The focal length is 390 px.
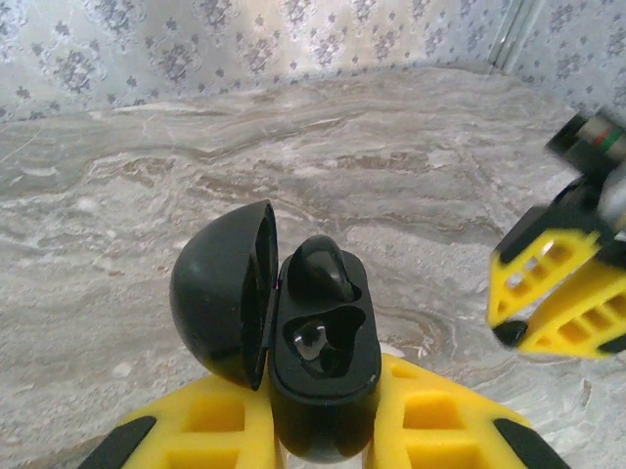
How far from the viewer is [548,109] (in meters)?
0.634

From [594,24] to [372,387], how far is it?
861 millimetres

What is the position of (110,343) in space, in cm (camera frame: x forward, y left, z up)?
(25.7, 14.0, -7.3)

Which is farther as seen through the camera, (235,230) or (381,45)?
(381,45)

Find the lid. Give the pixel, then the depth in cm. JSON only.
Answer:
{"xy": [220, 293], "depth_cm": 6.0}

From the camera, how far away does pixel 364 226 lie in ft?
1.221

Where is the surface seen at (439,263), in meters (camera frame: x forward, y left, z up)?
(0.351, -0.111, -0.026)

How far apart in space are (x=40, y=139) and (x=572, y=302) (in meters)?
0.485

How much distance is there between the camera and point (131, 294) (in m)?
0.285

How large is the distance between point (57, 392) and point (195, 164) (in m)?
0.245

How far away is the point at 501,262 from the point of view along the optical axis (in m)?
0.178

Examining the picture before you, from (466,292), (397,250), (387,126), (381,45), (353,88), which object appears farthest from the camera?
(381,45)

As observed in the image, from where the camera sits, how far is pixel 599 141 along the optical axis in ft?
0.501

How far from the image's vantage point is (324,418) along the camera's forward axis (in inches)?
2.38

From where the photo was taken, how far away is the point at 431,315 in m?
0.309

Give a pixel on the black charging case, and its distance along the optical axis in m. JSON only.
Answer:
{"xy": [323, 362], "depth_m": 0.070}

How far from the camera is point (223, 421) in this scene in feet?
0.227

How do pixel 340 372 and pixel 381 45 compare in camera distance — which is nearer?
pixel 340 372

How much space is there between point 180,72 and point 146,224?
267 millimetres
